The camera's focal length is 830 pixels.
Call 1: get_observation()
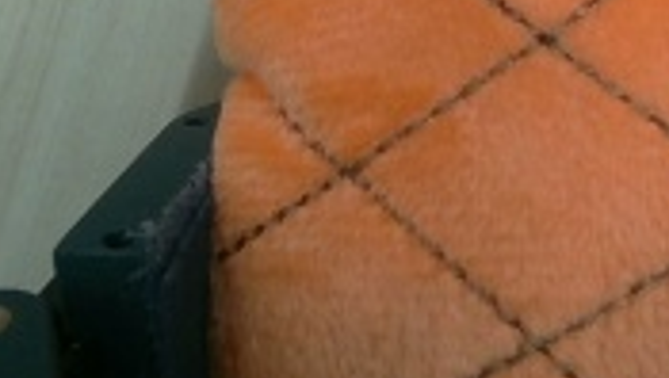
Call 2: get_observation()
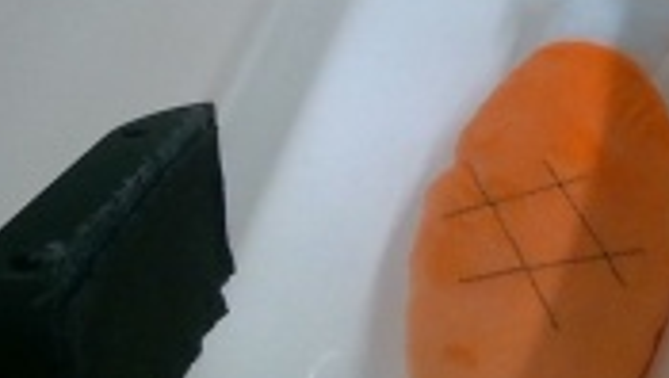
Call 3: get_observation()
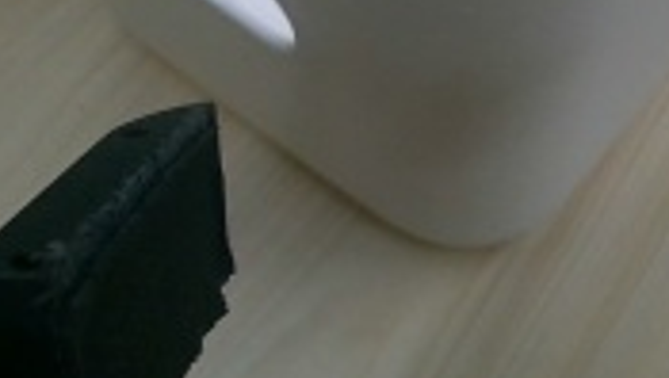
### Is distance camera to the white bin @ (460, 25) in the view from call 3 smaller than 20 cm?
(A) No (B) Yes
B

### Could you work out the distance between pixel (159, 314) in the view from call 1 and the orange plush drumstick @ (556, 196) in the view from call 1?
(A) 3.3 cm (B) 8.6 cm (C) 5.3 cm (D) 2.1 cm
A

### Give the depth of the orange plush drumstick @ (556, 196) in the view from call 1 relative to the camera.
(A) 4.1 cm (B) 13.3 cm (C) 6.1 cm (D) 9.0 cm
C

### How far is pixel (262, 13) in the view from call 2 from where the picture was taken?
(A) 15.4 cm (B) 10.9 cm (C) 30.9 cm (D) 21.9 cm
C

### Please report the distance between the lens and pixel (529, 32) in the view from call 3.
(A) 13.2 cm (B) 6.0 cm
A

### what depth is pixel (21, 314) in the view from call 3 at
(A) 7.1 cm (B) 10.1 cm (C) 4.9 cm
A

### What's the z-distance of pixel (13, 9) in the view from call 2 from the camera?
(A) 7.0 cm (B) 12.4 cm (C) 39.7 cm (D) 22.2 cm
D

